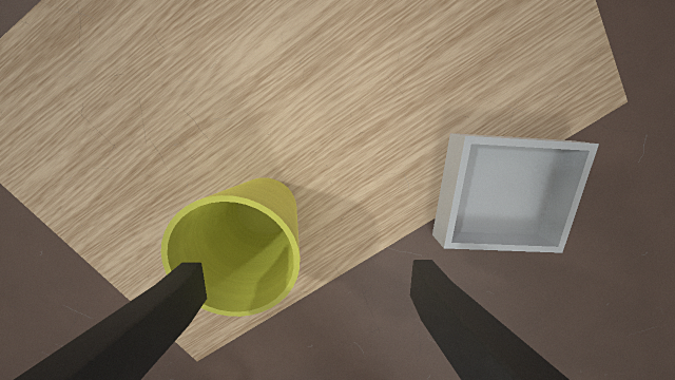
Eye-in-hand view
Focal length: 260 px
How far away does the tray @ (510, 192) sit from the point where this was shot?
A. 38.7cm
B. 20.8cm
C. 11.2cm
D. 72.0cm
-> B
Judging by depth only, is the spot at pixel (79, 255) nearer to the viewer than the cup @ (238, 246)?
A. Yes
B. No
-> B
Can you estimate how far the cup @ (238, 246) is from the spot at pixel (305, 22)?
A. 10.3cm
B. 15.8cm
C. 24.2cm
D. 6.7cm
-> B
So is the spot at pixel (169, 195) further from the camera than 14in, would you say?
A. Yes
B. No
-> B
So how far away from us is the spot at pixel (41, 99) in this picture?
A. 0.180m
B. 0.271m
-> A
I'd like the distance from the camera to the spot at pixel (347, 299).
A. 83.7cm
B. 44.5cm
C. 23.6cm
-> C
